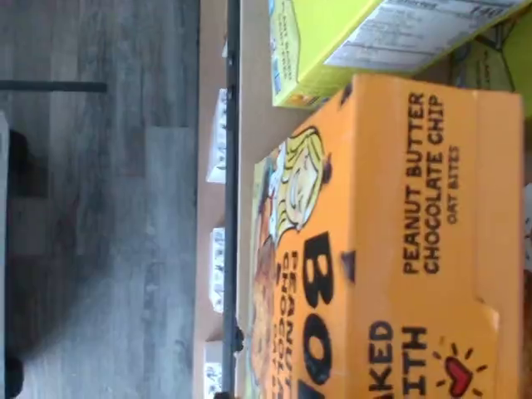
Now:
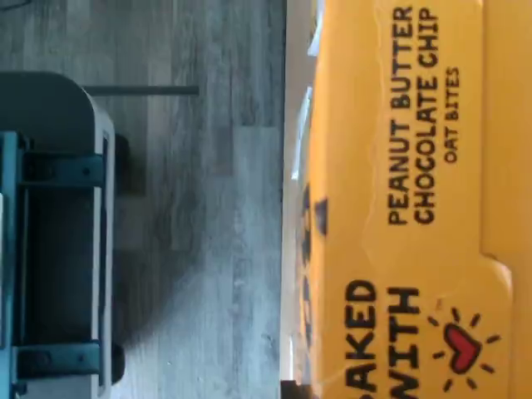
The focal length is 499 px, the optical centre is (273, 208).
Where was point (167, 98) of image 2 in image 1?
[72, 94]
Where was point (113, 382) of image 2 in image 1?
[9, 397]
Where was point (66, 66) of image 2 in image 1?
out of view
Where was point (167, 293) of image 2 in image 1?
[72, 300]
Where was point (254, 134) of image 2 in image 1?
[168, 134]
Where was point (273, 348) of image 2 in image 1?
[186, 355]
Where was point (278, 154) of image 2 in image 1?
[192, 155]
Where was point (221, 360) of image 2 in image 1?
[131, 369]
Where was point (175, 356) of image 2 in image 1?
[81, 367]
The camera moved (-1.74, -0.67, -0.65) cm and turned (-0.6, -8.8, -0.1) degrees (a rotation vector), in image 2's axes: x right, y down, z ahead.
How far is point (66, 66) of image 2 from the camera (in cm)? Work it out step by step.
Same point in image 1: out of view, so can't triangulate
Depth by eye: about 104.6 cm
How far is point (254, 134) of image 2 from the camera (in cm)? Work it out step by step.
Same point in image 1: (168, 134)
Lens distortion: small
Corrected for the turn = (168, 134) rotated by (0.6, 8.8, 0.1) degrees = (246, 130)
Parallax in x = 246 - 254 = -8 px, too small to triangulate
Depth by eye: about 104.0 cm
